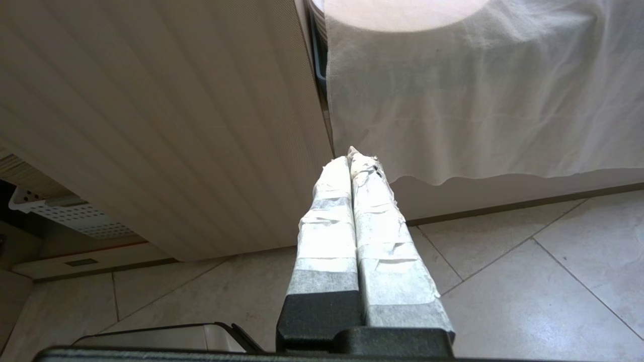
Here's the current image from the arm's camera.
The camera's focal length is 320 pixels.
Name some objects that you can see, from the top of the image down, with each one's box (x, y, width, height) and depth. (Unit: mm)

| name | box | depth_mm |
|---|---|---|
| white cloth | [325, 0, 319, 185] | 394 |
| white plastic basket | [9, 187, 125, 52] | 663 |

